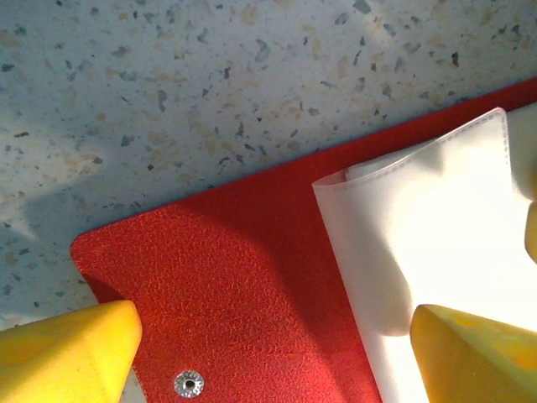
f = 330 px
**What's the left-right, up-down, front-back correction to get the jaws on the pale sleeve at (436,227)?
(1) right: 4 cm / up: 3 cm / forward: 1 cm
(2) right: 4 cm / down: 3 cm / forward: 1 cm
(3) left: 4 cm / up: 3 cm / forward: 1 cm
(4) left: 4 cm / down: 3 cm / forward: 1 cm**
1

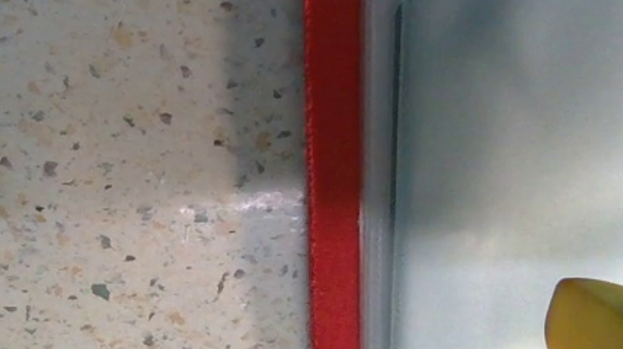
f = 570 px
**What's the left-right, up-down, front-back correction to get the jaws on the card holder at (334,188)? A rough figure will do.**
right: 1 cm / up: 1 cm / forward: 2 cm

